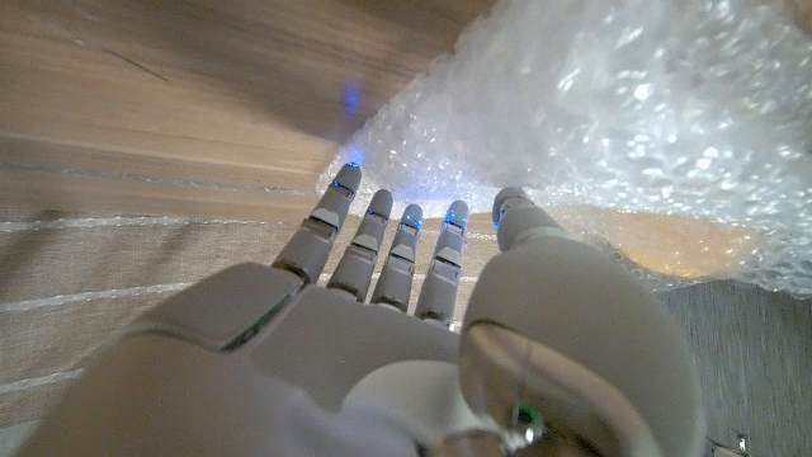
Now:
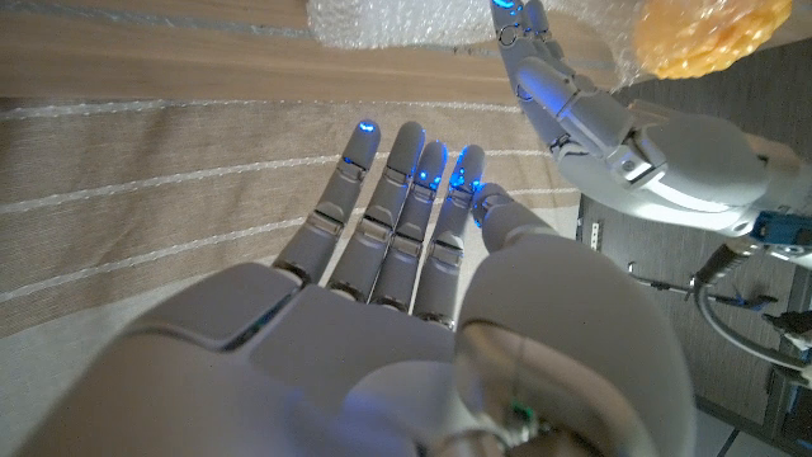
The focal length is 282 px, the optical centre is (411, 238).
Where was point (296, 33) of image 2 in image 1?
[303, 193]
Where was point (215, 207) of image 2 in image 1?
hidden
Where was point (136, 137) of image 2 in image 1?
[154, 247]
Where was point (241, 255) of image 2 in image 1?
hidden
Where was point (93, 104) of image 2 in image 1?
[126, 217]
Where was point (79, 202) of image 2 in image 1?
[79, 303]
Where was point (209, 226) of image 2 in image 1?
hidden
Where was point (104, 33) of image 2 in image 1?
[141, 186]
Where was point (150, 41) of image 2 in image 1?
[178, 190]
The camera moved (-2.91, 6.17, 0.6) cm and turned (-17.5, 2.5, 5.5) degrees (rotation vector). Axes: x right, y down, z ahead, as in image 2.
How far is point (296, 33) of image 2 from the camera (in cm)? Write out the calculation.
Same point in image 1: (303, 193)
Lens distortion: small, but non-square pixels can throw off triangulation
Depth by eye: about 28.5 cm
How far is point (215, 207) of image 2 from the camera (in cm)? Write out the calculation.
Same point in image 1: hidden, so can't triangulate
Depth by eye: about 51.3 cm
